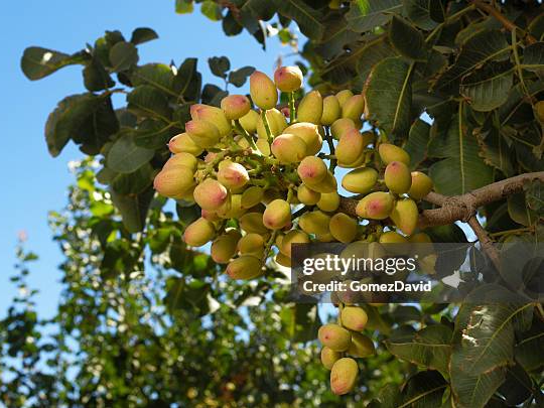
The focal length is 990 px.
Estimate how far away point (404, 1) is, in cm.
66.9
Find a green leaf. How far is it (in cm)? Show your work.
Pixel: (460, 162)
Opposite edges: (459, 193), (461, 110)
Span in pixels = √((461 − 459)² + (193 − 110)²) = 83 px
Real span ≈ 5.7 cm
Depth = focal length × real span ÷ span in pixels = 990 × 5.7 ÷ 83 = 68.0 cm
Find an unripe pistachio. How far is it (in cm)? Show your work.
Pixel: (174, 181)
Opposite edges: (154, 186), (192, 177)
Span in pixels = √((192 − 154)² + (186 − 177)²) = 39 px
Real span ≈ 2.1 cm
Depth = focal length × real span ÷ span in pixels = 990 × 2.1 ÷ 39 = 53.3 cm
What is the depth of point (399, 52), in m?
0.638
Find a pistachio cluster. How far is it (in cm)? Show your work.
Pixel: (293, 187)
Opposite edges: (193, 106), (372, 345)
Span in pixels = √((372 − 193)² + (345 − 106)²) = 299 px
Real span ≈ 16.7 cm
Depth = focal length × real span ÷ span in pixels = 990 × 16.7 ÷ 299 = 55.3 cm
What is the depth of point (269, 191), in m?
0.559
